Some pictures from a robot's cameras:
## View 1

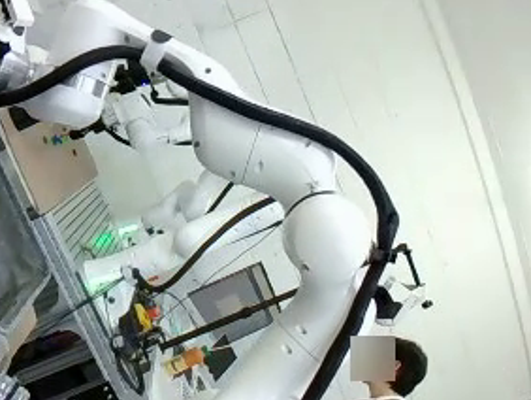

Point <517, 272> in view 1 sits 3.7 m from the camera.
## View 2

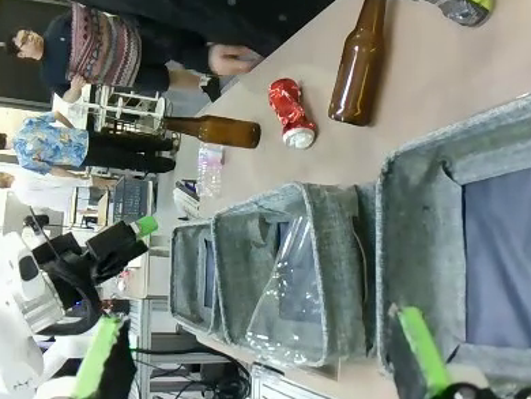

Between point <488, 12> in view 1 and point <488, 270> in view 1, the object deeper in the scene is point <488, 270> in view 1.
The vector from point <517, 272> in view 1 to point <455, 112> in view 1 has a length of 1.0 m.
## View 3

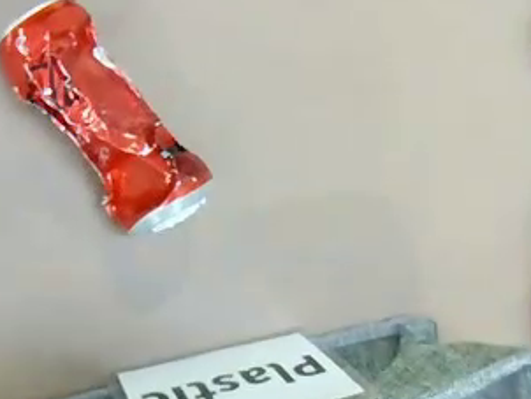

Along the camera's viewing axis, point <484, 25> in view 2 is 0.5 m out.
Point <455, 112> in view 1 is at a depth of 3.5 m.
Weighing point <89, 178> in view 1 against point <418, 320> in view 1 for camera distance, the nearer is point <89, 178> in view 1.
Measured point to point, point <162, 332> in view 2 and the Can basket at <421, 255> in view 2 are 2.6 m apart.
